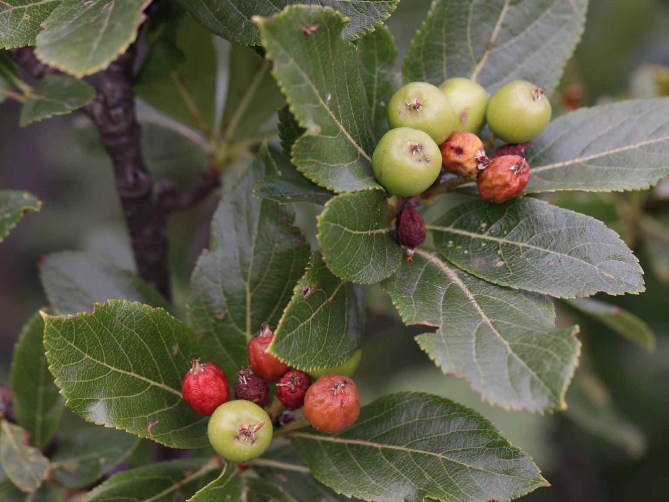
For a two-finger grasp, how wide is the green unripe fruit at (407,161)? In centimeters, please. Roughly is fine.

1 cm

What's the physical length of the red ripe berry at (264,357)? In centimeters, please. Roughly is fine.

1 cm

